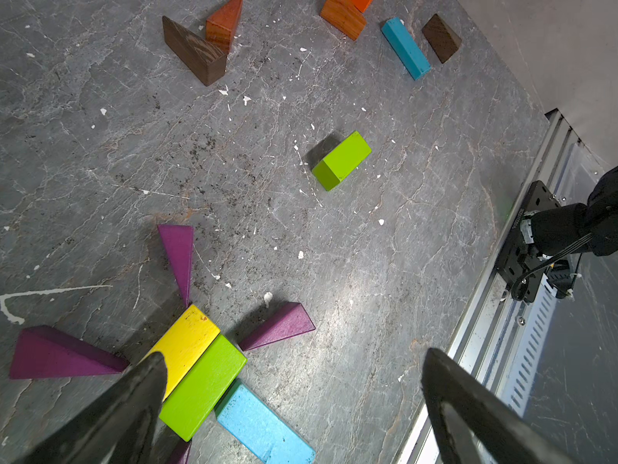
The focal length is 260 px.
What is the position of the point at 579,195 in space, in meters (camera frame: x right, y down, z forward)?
(0.505, -0.064, 0.511)

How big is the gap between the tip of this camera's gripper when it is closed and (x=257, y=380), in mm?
154

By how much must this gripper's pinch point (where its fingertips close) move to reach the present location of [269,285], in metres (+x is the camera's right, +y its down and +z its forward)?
(-0.033, 0.000, 0.149)

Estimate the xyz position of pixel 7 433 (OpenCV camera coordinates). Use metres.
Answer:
(-0.194, 0.121, 0.161)

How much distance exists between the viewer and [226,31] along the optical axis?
251 millimetres

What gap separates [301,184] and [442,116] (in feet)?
0.886

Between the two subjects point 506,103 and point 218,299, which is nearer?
point 218,299

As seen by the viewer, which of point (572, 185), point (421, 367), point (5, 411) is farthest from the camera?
point (572, 185)

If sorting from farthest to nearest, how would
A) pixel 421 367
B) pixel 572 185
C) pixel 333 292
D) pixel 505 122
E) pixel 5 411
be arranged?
pixel 572 185 → pixel 505 122 → pixel 421 367 → pixel 333 292 → pixel 5 411

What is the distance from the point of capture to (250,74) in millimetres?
282

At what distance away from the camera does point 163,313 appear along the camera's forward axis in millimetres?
207

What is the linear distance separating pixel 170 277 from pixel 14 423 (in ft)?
0.398

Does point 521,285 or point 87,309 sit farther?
point 521,285

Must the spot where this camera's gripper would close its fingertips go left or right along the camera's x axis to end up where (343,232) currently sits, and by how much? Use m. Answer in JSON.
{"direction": "right", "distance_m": 0.043}

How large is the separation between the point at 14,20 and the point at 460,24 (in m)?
0.632

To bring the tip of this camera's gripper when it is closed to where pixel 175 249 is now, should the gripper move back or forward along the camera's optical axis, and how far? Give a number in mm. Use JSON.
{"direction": "forward", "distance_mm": 96}

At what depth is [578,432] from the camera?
37.2cm

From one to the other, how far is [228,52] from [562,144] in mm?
645

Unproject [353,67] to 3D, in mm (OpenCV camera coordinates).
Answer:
(60, -210, 349)

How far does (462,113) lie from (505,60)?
0.851 feet

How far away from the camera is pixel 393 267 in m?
0.308

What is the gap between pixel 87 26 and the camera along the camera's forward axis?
22.2cm

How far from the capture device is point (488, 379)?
331 millimetres

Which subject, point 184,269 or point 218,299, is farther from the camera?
point 218,299

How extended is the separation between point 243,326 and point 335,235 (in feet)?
0.417

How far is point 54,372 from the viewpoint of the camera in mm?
154

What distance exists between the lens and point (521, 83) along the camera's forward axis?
55.7 cm
